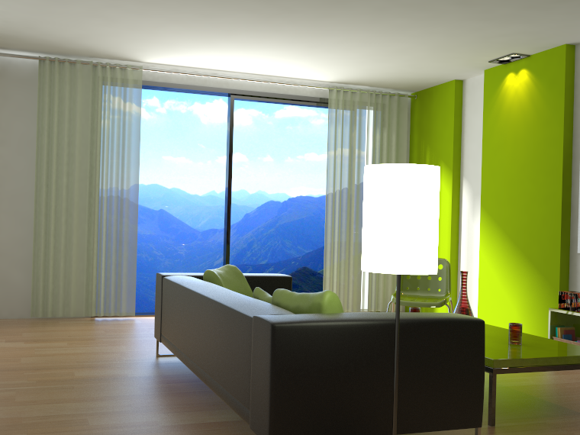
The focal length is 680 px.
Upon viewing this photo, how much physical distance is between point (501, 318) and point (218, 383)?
401 cm

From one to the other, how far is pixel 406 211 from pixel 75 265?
16.4ft

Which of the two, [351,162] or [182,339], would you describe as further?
[351,162]

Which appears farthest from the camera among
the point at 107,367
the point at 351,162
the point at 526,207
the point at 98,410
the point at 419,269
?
the point at 351,162

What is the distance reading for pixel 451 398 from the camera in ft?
9.66

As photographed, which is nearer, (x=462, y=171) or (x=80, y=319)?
(x=80, y=319)

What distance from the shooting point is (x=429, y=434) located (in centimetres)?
336

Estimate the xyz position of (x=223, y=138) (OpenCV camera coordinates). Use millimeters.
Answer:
(-1342, -1603, 13700)

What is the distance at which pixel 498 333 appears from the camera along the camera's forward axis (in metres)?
4.43

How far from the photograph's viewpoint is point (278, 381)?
2.65 meters

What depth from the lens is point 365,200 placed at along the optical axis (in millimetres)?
2533

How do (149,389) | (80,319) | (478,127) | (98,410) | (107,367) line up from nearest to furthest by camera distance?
(98,410) < (149,389) < (107,367) < (80,319) < (478,127)

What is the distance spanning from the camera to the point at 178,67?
280 inches

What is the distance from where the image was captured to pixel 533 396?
4219 mm

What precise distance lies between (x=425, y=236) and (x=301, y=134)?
37.7ft

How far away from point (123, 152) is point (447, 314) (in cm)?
463

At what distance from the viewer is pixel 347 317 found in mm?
2822

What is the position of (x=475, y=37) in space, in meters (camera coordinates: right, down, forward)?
(1.56, -1.52, 5.76)

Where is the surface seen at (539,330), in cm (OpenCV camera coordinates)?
(221, 100, 610)

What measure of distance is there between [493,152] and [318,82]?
2113 mm

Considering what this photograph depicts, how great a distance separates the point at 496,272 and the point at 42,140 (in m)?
4.63

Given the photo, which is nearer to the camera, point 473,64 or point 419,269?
point 419,269

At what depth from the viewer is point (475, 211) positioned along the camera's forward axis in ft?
23.5
